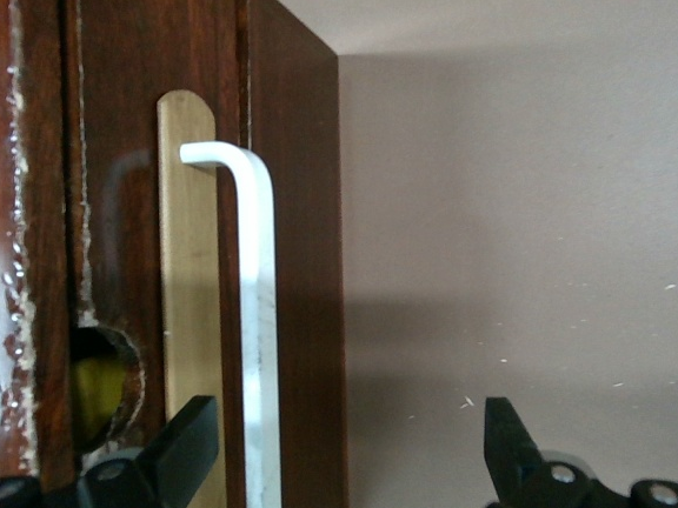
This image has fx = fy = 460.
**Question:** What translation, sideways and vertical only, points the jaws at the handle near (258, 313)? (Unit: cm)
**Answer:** Left 3.2 cm, then up 4.0 cm.

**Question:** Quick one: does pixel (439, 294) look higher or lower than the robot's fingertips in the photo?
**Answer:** Higher.

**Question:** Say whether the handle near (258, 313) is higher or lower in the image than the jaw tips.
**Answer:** Higher.

